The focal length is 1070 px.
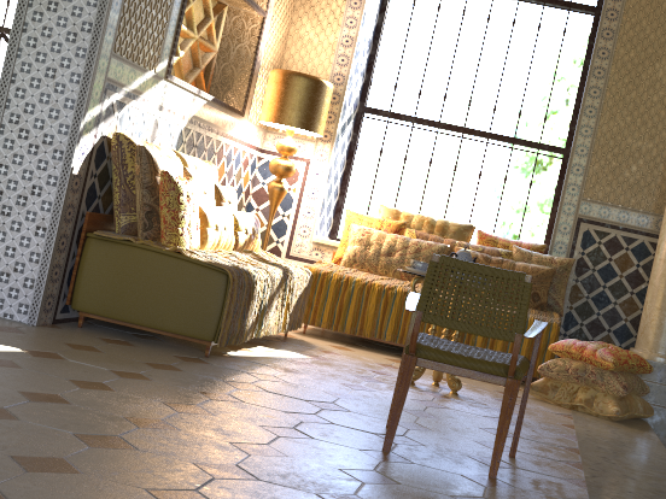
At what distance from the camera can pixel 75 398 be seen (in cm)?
606

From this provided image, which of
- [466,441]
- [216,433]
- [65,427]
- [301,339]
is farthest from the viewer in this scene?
[301,339]

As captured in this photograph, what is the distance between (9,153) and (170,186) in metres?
1.21

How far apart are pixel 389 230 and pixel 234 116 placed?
2.18 meters

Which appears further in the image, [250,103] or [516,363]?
[250,103]

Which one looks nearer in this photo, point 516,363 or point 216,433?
point 216,433

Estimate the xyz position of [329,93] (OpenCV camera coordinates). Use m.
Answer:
(-0.03, -1.77, 12.17)

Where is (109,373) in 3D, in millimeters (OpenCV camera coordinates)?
(-1424, 792, 7052)

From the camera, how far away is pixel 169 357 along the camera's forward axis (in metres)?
8.17

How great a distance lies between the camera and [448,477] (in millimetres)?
5940

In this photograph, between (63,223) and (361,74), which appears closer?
(63,223)

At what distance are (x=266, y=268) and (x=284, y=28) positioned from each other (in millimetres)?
4390

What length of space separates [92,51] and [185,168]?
5.18 feet

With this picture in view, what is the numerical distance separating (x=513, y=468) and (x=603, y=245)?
6279 millimetres

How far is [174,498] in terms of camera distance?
14.8ft

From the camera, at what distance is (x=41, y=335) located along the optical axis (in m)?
7.98

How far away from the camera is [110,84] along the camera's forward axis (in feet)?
28.4

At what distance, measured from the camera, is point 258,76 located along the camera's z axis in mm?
12392

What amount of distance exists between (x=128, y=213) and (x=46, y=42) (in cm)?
147

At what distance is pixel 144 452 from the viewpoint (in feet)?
16.9

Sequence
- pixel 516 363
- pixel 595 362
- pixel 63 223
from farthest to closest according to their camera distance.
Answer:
1. pixel 595 362
2. pixel 63 223
3. pixel 516 363

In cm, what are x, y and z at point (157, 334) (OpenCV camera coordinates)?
(-148, 72, 928)

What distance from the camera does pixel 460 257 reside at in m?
9.46
